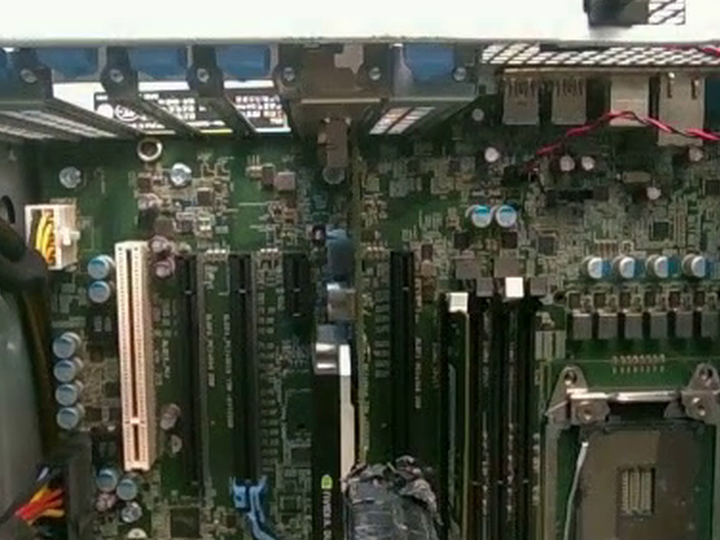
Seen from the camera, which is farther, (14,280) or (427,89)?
(14,280)

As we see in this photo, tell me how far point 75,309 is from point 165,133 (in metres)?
0.076

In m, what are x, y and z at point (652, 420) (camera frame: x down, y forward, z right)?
(0.061, 0.304, 0.118)

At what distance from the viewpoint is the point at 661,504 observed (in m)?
0.307

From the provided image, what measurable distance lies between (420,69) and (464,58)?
0.040 feet

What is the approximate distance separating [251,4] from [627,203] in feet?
0.669

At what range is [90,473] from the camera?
288 mm

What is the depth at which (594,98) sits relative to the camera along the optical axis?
0.279 metres

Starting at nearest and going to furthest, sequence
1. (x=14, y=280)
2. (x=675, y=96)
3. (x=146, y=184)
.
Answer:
1. (x=14, y=280)
2. (x=675, y=96)
3. (x=146, y=184)

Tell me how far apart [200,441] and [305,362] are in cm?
5.1

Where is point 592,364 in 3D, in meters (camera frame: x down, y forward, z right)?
(0.038, 0.302, 0.093)

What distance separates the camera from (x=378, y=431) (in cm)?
29.9

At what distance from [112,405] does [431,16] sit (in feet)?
0.699

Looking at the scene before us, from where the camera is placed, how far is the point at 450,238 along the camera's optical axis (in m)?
0.295

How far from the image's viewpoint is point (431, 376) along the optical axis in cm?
29.8

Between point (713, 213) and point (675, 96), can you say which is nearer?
point (675, 96)

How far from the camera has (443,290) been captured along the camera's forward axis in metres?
0.296

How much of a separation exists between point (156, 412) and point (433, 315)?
115 millimetres

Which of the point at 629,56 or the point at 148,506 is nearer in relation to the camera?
the point at 629,56

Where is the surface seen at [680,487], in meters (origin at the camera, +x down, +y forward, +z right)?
(0.089, 0.307, 0.131)

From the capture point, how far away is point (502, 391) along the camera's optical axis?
0.298 m

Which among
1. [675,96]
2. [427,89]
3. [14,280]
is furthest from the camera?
[675,96]

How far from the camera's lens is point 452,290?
0.296m
